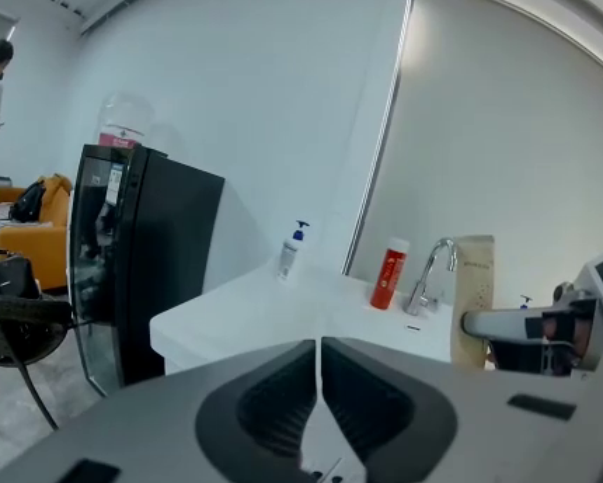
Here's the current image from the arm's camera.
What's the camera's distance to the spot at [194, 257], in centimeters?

Maybe 76.8 cm.

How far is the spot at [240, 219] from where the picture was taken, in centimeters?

The depth is 79.0 cm.

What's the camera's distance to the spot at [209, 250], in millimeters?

841 mm.

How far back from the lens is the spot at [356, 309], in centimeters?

57.9 cm.

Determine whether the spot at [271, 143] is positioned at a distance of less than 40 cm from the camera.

No.

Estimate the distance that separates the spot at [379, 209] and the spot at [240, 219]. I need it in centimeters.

They're about 54.9 cm apart.

